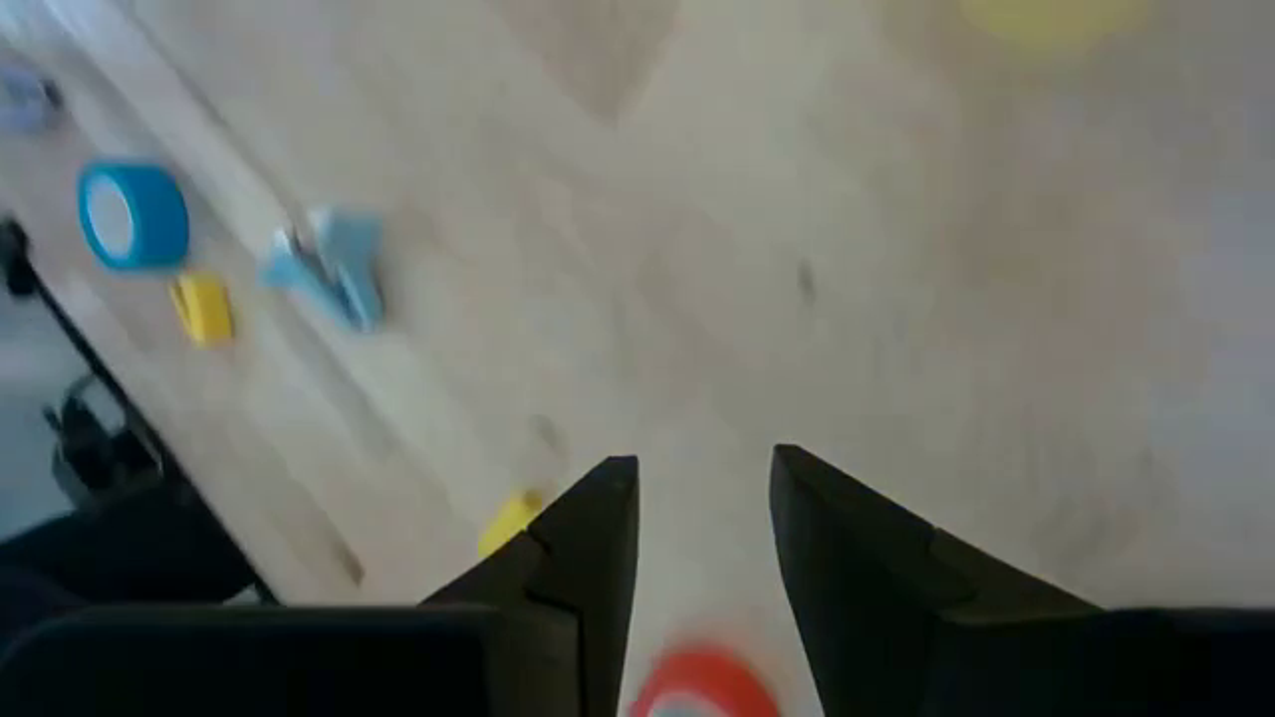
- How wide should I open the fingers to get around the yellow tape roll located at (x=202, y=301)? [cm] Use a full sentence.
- The estimated width of the yellow tape roll located at (x=202, y=301) is 2.9 cm.
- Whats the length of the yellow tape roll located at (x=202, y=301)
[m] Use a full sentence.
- At full length, the yellow tape roll located at (x=202, y=301) measures close to 0.042 m.
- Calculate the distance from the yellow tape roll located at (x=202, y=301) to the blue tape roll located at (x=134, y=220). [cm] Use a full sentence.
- The Euclidean distance from the yellow tape roll located at (x=202, y=301) to the blue tape roll located at (x=134, y=220) measures 5.7 cm.
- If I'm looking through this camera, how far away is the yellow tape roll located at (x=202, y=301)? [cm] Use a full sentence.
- The estimated depth of the yellow tape roll located at (x=202, y=301) from the camera is 35.9 cm.
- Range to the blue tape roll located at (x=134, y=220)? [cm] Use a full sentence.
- The z-distance from the camera to the blue tape roll located at (x=134, y=220) is 35.4 cm.
